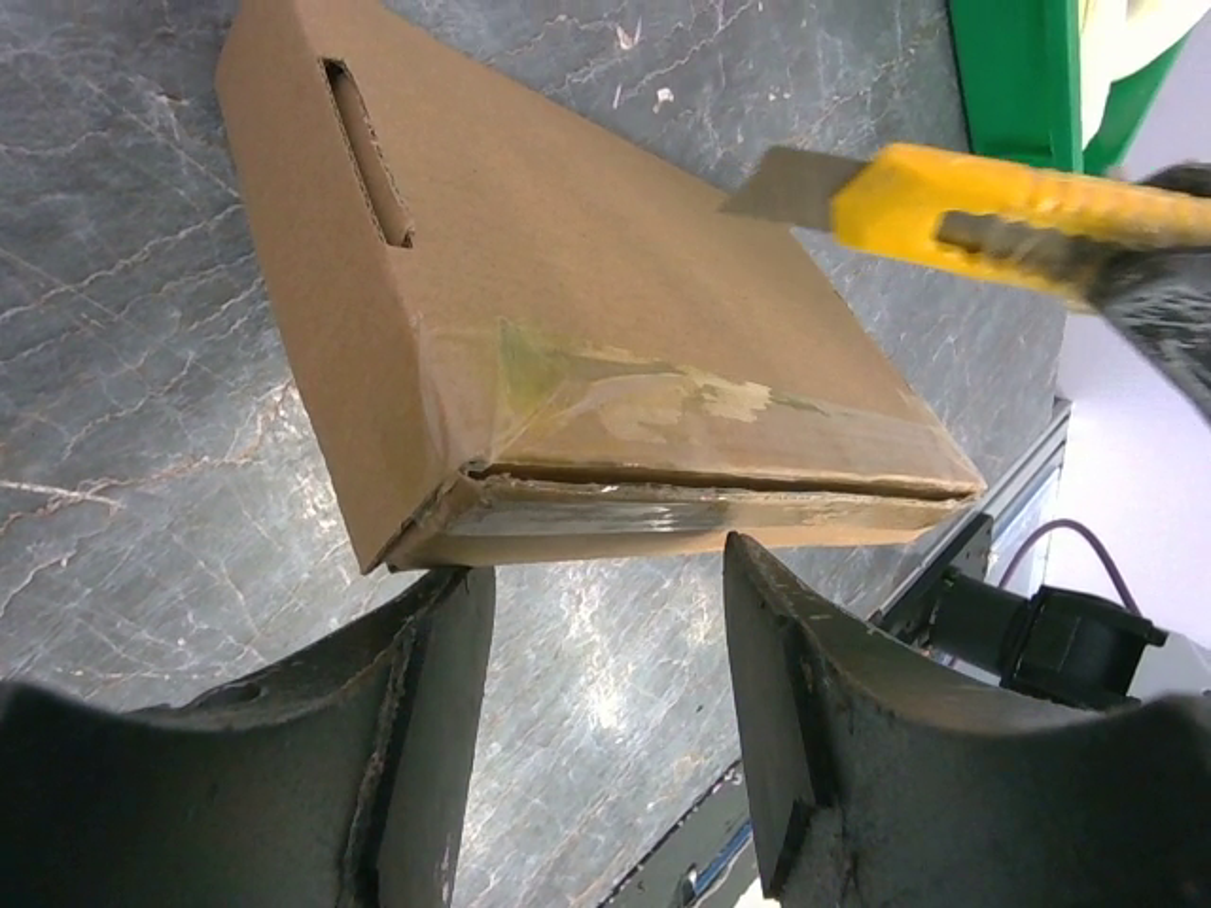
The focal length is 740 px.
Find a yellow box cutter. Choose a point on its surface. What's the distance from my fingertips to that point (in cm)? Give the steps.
Where the fingertips would meet: pixel (605, 553), depth ~ 14.9 cm
Yellow box cutter: pixel (981, 218), depth ~ 12.2 cm
Ahead = object depth - fingertip depth = 12.2 - 14.9 = -2.7 cm
Right of the fingertips ~ 6.3 cm
Down from the fingertips ~ -5.9 cm
Straight-line distance = sqrt(ahead**2 + right**2 + down**2) = sqrt((-2.7)**2 + 6.3**2 + (-5.9)**2) = 9.0 cm
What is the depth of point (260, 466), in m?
0.19
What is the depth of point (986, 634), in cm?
52.8
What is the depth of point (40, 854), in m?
0.04
